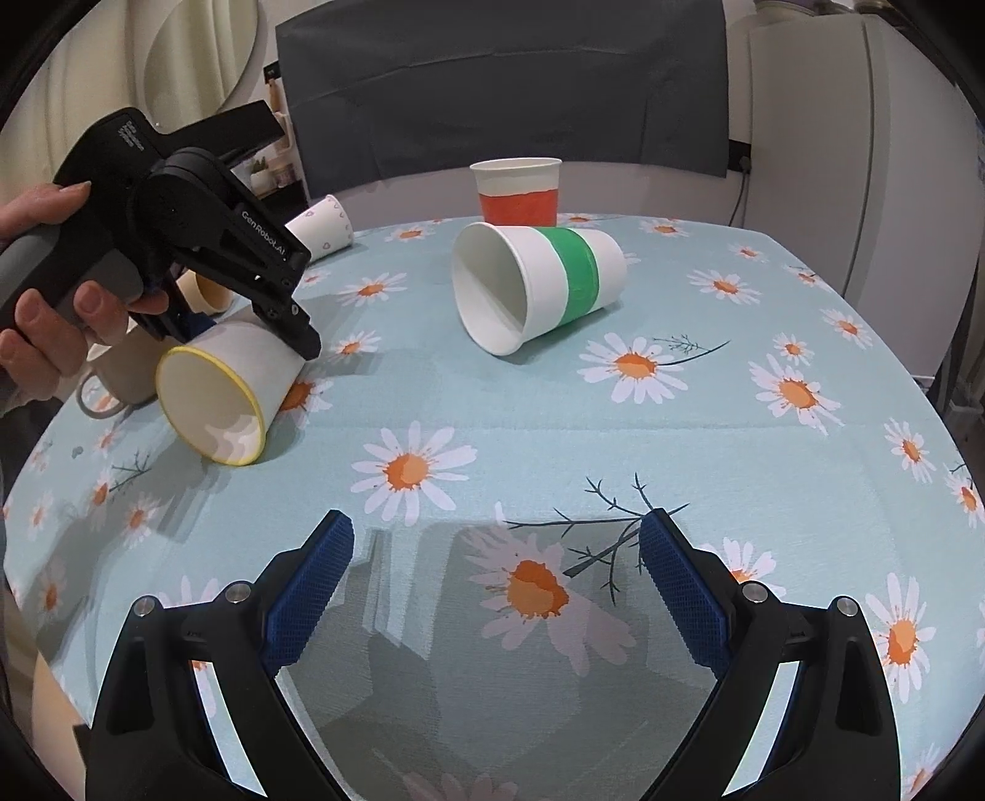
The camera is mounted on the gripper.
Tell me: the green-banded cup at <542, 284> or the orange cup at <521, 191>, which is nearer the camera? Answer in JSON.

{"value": "green-banded cup"}

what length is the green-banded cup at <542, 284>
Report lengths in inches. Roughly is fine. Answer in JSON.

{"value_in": 4}

